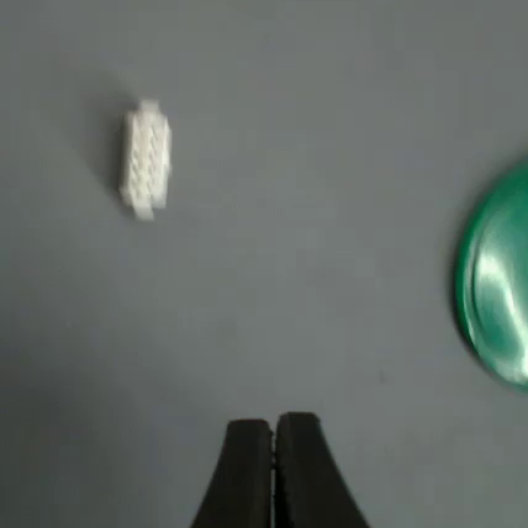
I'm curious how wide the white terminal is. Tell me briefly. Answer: I'd estimate 1.4 centimetres.
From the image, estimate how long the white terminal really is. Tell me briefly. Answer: I'd put the white terminal at 3.8 centimetres.
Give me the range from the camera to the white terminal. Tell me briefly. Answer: The white terminal sits about 23.1 centimetres away.
